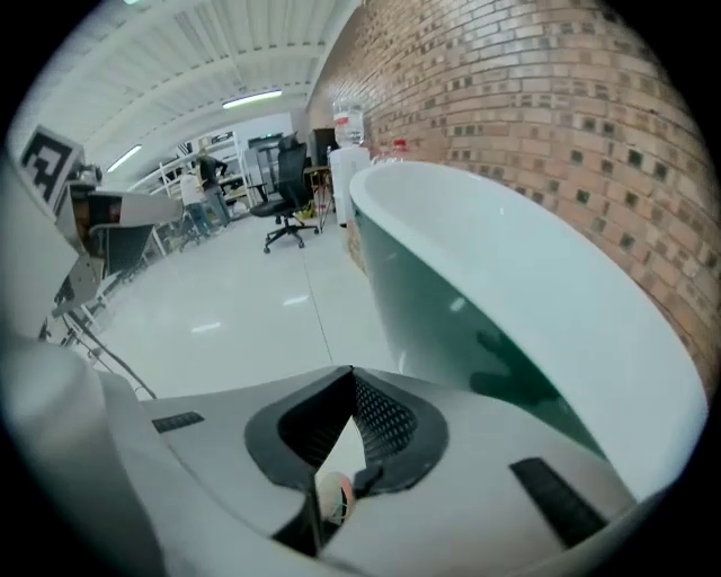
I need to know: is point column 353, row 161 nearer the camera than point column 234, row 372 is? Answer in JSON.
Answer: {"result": false}
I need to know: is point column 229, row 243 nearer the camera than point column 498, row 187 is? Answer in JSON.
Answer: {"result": false}
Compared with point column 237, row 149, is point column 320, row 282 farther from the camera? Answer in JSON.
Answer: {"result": false}
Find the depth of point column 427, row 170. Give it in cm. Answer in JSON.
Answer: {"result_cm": 50.4}
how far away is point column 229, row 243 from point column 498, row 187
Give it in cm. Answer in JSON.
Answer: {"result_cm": 289.4}
